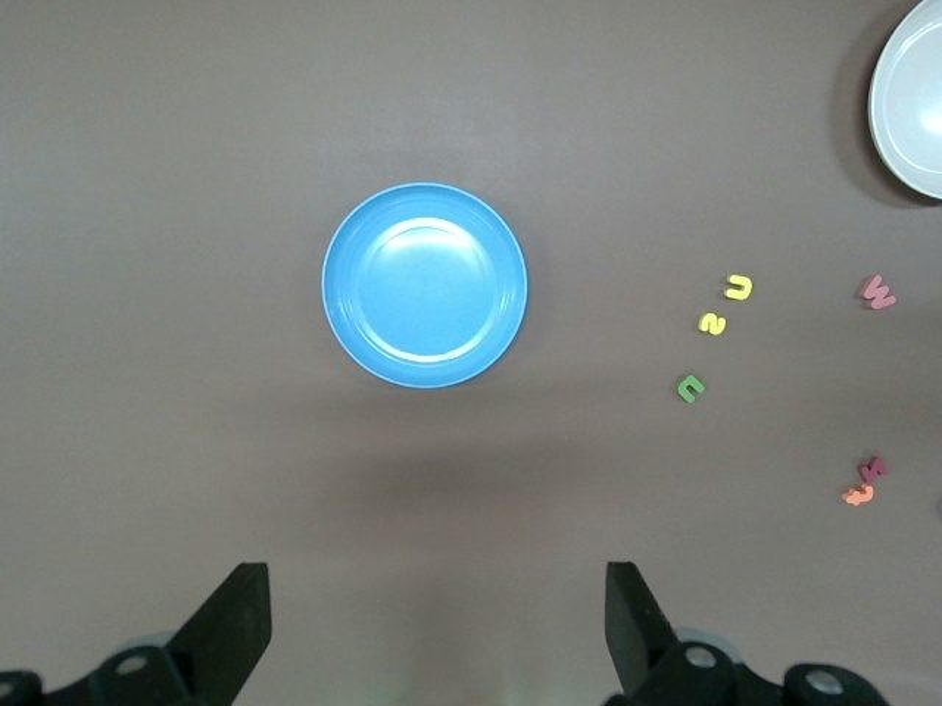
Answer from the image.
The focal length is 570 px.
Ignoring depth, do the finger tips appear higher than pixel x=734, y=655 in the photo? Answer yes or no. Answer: yes
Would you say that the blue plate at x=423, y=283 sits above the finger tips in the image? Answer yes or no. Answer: yes
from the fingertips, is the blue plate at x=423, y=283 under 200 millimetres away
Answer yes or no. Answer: no
